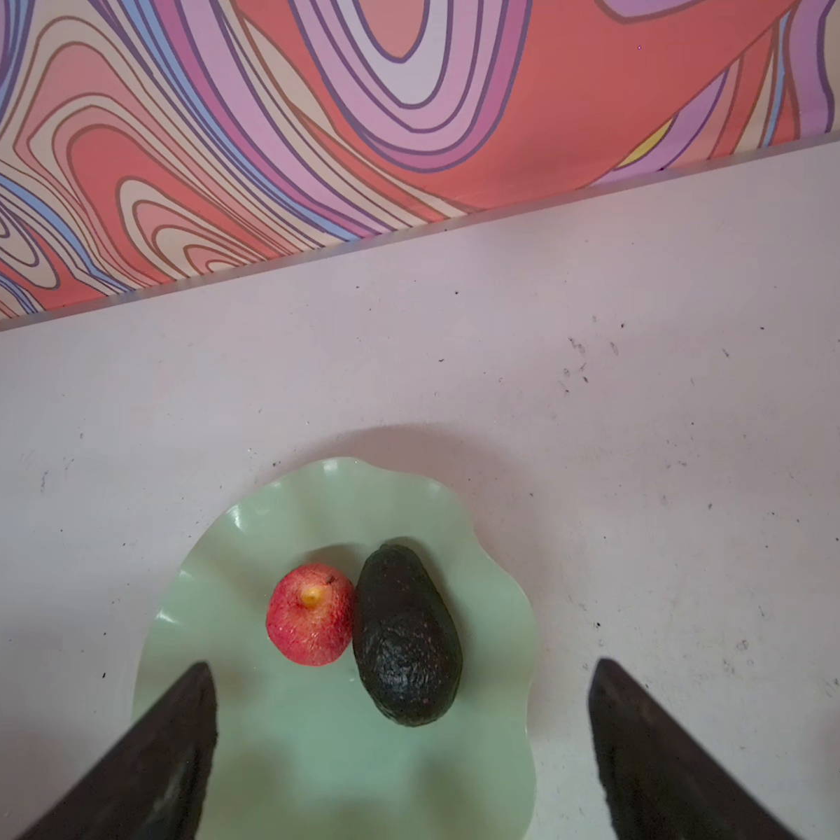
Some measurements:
- On the screen, to get to the red apple, which vertical direction does the fruit bowl at (x=316, y=768) need to take?
= up
- Judging by the picture, is the gripper right of the fruit bowl at (x=316, y=768) or left of it?
= right
- In the picture, do the jaws of the gripper sit to the left or to the right of the red apple?
= right
